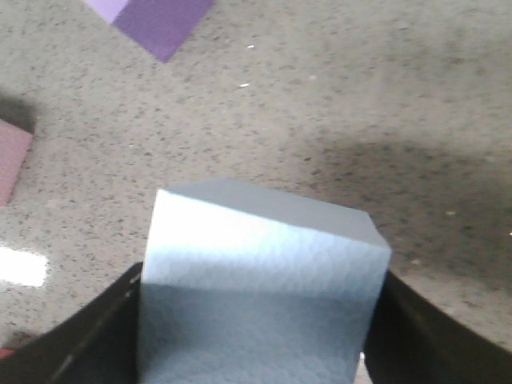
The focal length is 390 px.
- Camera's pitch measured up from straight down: 15°
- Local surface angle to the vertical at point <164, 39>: 1°
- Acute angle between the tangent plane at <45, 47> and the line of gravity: 90°
